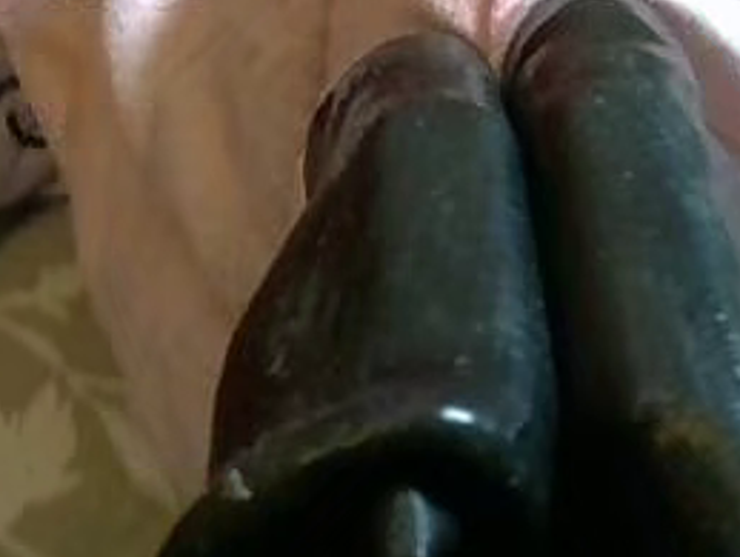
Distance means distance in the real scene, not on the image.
| distance from point (35, 258) to point (47, 524) | 11.6 cm |
| straight-line distance point (155, 498) to point (364, 449) | 35.9 cm |
| point (47, 524) distance from viewpoint | 42.0 cm |
